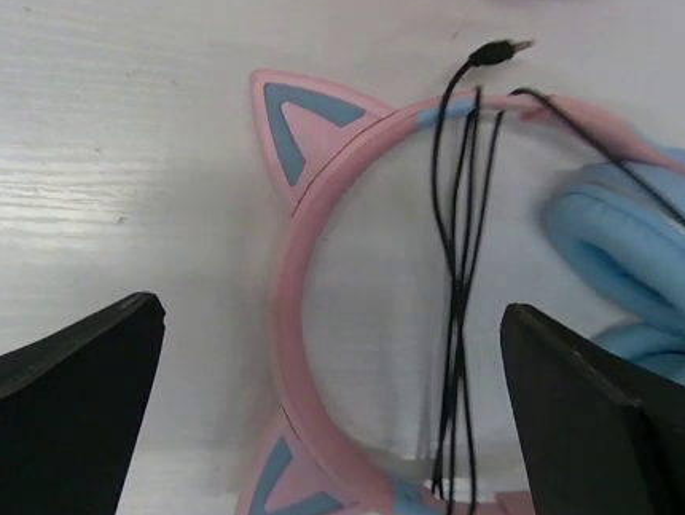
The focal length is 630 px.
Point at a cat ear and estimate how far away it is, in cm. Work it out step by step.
Pixel: (309, 117)
Edge pixels: (253, 73), (335, 155)
Size in pixels = √((335 − 253)² + (155 − 73)²) = 116 px
Actual size ≈ 4.7 cm
Depth = focal length × actual size / size in pixels = 630 × 4.7 / 116 = 25.5 cm
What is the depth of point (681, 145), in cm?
31.0
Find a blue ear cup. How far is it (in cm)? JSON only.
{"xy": [638, 259], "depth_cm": 22.8}
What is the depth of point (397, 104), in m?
0.262
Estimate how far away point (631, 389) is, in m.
0.090
